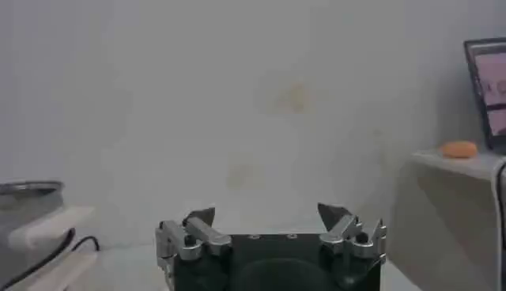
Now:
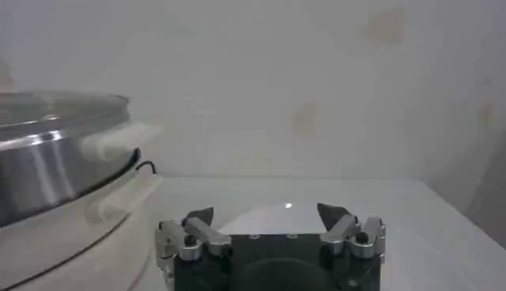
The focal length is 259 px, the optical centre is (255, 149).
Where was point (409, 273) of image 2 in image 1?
out of view
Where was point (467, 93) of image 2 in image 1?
[364, 144]
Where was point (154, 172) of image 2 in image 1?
[97, 247]
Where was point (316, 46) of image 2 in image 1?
[239, 117]
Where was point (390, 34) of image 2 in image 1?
[296, 104]
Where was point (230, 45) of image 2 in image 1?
[164, 122]
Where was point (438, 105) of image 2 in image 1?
[345, 155]
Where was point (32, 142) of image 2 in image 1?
out of view
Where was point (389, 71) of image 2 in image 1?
[301, 132]
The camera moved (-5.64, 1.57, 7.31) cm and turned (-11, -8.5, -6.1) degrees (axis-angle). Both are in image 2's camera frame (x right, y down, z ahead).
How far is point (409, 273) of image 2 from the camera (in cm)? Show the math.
Match in image 1: out of view, so can't triangulate
Depth ~ 32.0 cm
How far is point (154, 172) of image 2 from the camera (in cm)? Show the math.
Match in image 1: (97, 247)
Lens distortion: small
With the camera's turn undone = (97, 247) rotated by (11, 8.5, 6.1) degrees = (145, 175)
Parallax in x = 145 - 154 = -9 px, too small to triangulate
Depth ~ 62.5 cm
